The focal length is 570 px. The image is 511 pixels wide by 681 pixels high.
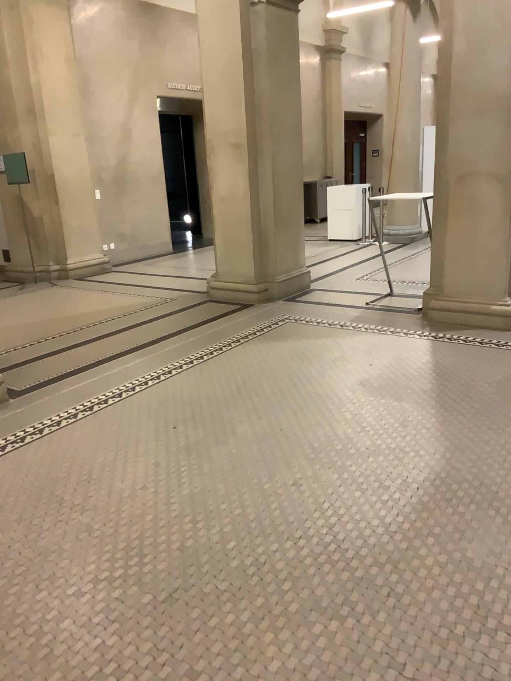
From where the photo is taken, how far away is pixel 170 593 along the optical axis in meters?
2.08

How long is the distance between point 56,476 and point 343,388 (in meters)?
1.88

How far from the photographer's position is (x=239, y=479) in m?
2.80

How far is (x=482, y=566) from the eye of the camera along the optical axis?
2.12 meters

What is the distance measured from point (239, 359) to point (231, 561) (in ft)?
7.77

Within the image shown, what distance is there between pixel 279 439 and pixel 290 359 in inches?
51.2

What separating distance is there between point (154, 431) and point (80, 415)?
60 cm

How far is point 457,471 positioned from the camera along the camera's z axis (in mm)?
2760

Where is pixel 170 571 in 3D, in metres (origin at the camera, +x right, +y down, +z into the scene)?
(-0.32, 0.92, 2.19)

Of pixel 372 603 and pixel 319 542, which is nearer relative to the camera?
pixel 372 603

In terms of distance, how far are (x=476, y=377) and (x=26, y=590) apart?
302 centimetres

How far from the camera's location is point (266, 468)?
9.47ft

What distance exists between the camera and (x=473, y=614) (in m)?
1.91

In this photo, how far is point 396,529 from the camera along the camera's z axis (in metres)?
2.36

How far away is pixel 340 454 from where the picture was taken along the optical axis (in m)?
2.97

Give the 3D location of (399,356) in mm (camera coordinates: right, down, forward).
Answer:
(1109, 180, 4352)

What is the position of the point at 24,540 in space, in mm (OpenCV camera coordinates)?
(-989, 889, 2439)

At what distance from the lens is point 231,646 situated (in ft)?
6.03

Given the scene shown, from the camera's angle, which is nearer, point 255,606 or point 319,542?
point 255,606

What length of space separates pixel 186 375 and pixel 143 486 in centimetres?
152
